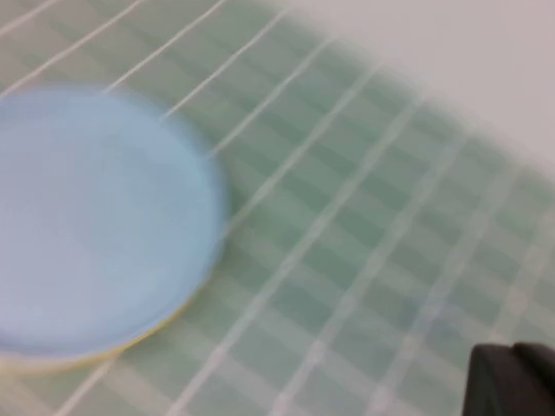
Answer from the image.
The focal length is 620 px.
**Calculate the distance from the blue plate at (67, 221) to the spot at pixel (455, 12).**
33.4 cm

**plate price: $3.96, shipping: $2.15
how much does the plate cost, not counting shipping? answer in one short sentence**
the plate costs $3.96.

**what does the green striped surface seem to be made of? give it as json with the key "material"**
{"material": "fabric"}

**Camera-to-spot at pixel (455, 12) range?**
49.6 cm

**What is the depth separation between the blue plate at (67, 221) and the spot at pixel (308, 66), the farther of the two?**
15.8 cm

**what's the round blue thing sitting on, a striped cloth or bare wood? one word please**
cloth

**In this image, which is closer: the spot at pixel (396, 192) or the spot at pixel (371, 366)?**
The spot at pixel (371, 366)

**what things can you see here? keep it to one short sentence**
there's a round blue plate, a green surface with pale stripes, a plain pale area, and a dark gripper tip in the corner.

